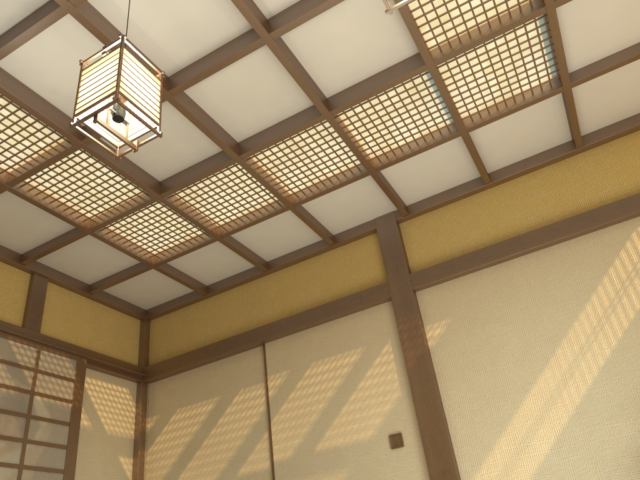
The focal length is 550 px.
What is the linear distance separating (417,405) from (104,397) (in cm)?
285

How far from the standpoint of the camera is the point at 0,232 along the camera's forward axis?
4.40 m

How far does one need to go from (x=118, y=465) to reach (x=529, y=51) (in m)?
4.65

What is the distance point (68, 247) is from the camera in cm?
469

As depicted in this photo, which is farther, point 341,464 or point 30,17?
point 341,464

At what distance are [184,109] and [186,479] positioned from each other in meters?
3.22

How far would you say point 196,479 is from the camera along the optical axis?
476 cm

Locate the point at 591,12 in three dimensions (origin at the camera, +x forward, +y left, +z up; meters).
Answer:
(3.31, -1.62, 1.36)

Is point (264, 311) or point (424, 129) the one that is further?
point (264, 311)

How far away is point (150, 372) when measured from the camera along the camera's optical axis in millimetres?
5418

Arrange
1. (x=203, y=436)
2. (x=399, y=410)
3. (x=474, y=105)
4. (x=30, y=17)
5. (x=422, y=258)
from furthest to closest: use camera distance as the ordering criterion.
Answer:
(x=203, y=436) > (x=422, y=258) > (x=399, y=410) > (x=474, y=105) > (x=30, y=17)

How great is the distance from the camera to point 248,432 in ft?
15.5

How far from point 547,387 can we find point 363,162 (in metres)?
2.00

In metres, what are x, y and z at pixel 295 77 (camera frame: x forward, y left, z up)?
(3.33, 0.14, 0.98)

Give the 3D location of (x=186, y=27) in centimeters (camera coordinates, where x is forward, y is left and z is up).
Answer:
(311, 75, 119)

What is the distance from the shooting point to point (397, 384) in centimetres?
423

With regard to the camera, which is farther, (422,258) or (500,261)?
(422,258)

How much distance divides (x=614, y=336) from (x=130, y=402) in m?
4.18

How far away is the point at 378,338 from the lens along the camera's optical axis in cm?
447

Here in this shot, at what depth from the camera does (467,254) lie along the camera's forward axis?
4326mm

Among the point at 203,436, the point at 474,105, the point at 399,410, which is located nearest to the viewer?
the point at 474,105

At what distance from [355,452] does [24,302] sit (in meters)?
2.98

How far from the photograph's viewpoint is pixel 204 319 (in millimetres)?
5464
